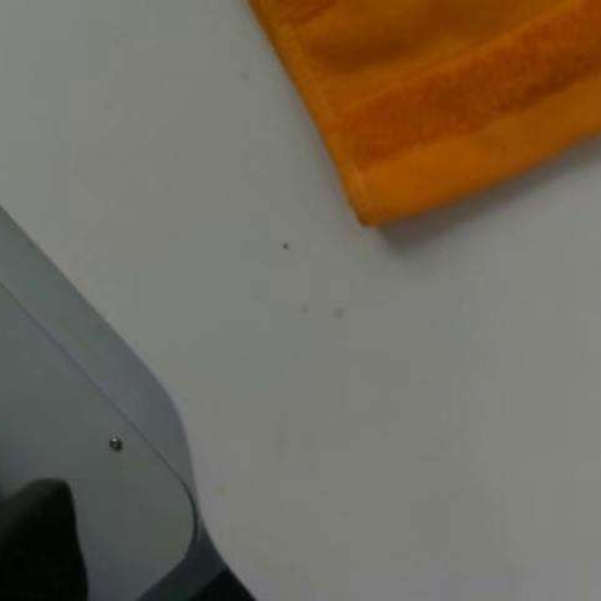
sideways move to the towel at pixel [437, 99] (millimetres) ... right 27
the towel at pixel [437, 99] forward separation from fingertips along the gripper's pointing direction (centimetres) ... 13.2
